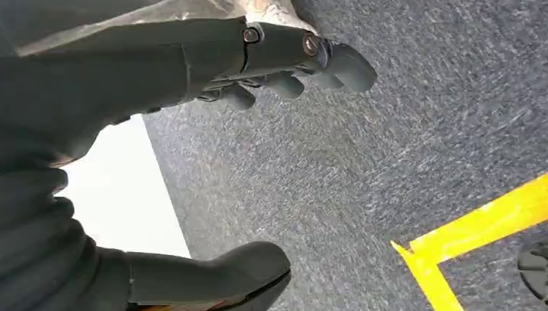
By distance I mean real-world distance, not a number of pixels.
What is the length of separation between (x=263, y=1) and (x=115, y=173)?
130.6cm

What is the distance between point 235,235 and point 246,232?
0.081 metres

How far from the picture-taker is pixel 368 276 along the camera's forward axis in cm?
78.8

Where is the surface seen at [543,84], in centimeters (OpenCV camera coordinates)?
(41.9, -11.0, 49.1)

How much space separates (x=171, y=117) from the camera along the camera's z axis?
1637 millimetres

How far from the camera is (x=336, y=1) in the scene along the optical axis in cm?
78.9

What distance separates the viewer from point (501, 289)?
0.557m

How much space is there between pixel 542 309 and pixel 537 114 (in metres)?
0.324

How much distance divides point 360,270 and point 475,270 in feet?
0.915

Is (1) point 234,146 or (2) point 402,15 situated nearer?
(2) point 402,15

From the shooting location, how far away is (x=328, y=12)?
81.1 cm

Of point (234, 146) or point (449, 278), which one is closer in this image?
point (449, 278)

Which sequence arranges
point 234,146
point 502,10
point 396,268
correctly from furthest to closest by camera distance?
1. point 234,146
2. point 396,268
3. point 502,10

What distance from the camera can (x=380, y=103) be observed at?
2.365 feet

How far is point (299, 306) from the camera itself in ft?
3.303

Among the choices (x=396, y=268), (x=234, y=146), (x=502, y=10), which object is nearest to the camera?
(x=502, y=10)

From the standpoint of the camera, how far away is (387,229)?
734mm

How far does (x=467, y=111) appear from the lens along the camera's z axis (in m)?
0.576

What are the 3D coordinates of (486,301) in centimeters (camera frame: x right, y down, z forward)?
(39.5, 27.2, 57.8)

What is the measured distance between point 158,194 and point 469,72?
164.9cm

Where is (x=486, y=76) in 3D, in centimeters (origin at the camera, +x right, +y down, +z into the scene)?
(36.7, -13.6, 54.9)

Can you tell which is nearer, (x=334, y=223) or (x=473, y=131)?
(x=473, y=131)

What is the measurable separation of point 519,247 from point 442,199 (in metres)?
0.146
